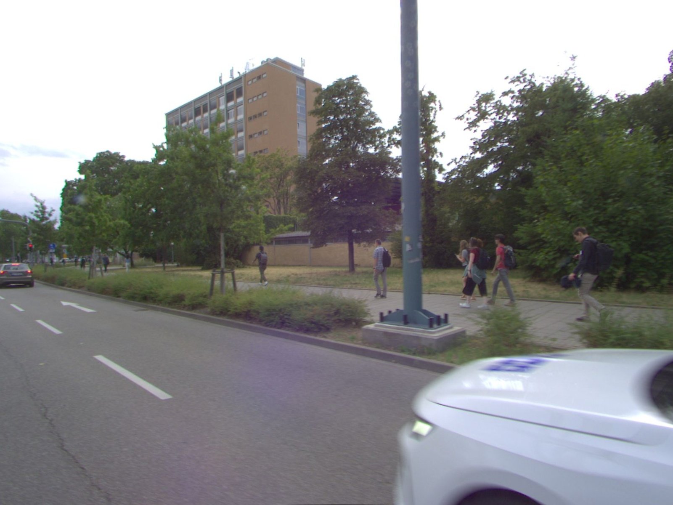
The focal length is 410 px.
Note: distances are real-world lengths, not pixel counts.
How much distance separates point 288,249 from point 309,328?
34.7 metres

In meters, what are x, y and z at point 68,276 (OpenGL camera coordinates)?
(-15.88, -1.35, -24.41)

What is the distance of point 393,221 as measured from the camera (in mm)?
22984

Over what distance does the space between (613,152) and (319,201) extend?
14.3 metres

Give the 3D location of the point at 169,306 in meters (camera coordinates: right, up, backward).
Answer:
(-5.20, -1.63, -12.79)

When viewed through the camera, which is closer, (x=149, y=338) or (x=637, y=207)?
(x=149, y=338)

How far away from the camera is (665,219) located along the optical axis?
11356 millimetres

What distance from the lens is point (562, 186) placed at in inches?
537

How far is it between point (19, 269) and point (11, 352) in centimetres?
2202

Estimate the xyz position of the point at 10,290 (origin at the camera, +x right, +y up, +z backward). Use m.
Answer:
(-17.22, -1.93, -21.79)

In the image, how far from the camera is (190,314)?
11.2m

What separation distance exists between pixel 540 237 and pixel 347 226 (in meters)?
10.3

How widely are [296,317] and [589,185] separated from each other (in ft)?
34.3

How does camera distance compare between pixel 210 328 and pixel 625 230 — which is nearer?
pixel 210 328

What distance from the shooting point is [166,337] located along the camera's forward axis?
818 cm

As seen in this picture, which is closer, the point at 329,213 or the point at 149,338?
the point at 149,338

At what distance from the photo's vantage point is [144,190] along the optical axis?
32849mm

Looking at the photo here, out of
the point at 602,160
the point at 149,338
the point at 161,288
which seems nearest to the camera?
the point at 149,338

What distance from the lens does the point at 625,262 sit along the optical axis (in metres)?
11.7

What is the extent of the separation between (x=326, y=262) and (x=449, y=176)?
1585 cm

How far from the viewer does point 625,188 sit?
12236 mm

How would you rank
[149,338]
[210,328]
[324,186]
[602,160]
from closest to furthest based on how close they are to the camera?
1. [149,338]
2. [210,328]
3. [602,160]
4. [324,186]

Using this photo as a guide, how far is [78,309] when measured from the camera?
13.3 m
